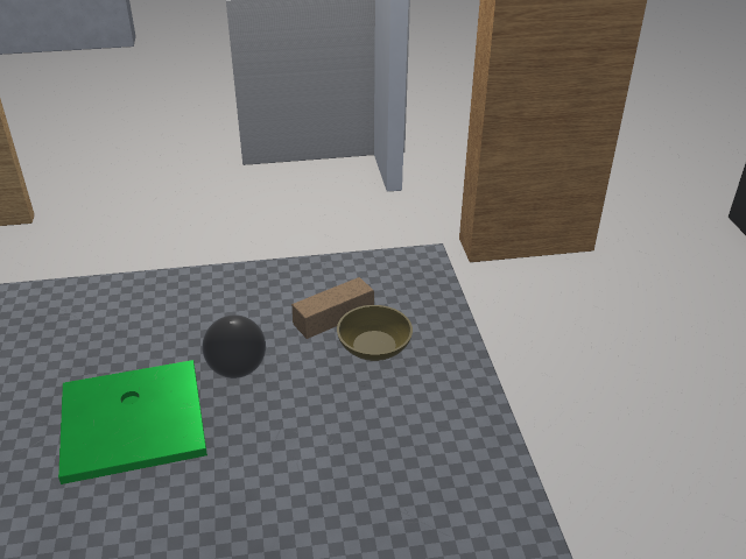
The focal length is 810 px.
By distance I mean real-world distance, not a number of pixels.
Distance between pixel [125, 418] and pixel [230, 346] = 0.125 metres
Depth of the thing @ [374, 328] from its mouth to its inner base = 0.023 metres
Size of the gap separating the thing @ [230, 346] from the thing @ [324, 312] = 0.054 metres
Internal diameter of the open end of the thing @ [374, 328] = 0.077 metres
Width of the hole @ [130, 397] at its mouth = 0.019 metres
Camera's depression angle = 37°
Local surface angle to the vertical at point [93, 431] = 90°
